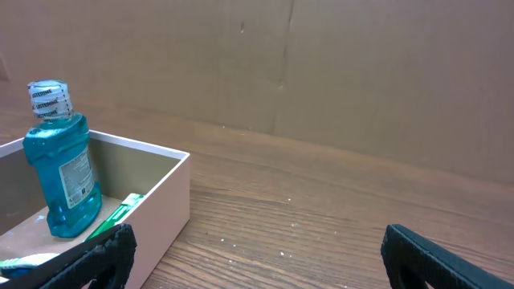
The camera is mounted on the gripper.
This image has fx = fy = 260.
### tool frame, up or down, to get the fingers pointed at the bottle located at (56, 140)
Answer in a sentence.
The gripper should go down.

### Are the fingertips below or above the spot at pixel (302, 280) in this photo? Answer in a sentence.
The fingertips appear above the spot at pixel (302, 280) in the photo.

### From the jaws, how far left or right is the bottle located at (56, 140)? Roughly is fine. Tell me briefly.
Best guess: 0.20 m to the left.

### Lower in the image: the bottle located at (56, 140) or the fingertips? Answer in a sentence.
The fingertips are lower in the image.

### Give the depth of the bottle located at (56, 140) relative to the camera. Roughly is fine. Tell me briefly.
Estimated at 0.25 m.

